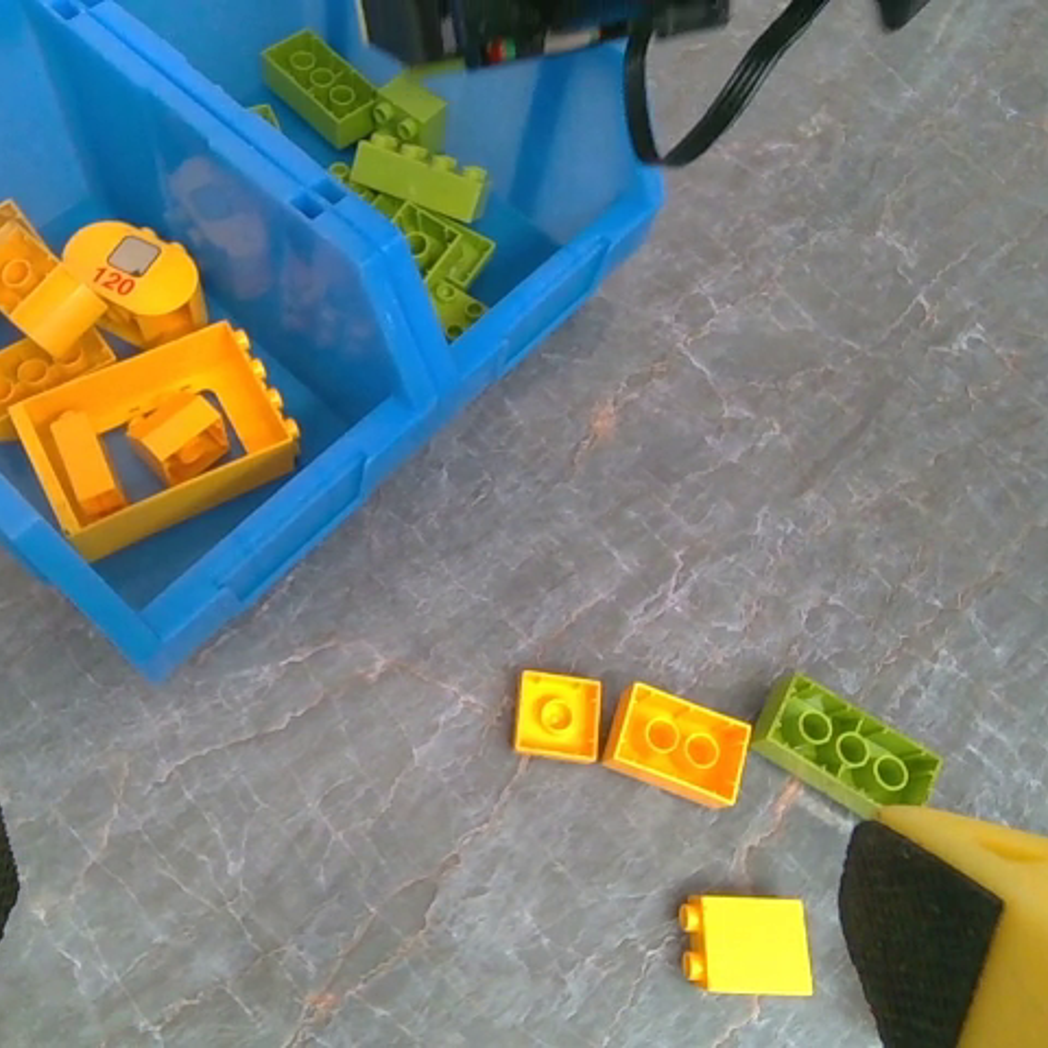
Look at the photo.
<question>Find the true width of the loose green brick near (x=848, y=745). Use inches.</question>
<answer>1.4</answer>
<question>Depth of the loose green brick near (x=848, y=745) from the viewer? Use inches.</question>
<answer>13.4</answer>
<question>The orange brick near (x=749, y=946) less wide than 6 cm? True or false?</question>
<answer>true</answer>
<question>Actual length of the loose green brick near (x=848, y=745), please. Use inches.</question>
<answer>2.7</answer>
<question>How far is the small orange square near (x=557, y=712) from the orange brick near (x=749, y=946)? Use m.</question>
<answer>0.106</answer>
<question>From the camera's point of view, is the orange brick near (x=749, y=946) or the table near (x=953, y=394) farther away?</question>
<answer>table</answer>
